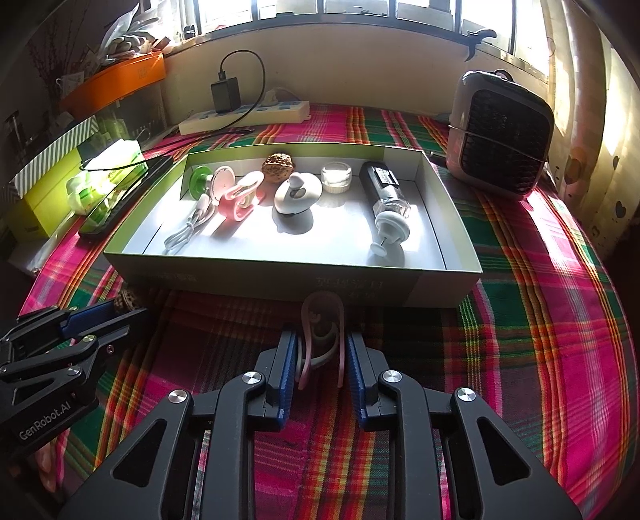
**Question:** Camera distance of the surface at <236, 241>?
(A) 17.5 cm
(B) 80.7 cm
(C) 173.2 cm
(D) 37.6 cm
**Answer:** A

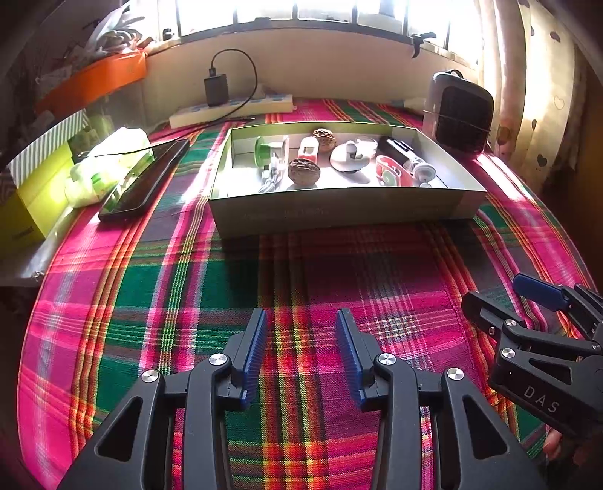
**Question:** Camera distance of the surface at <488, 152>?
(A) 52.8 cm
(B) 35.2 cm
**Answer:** B

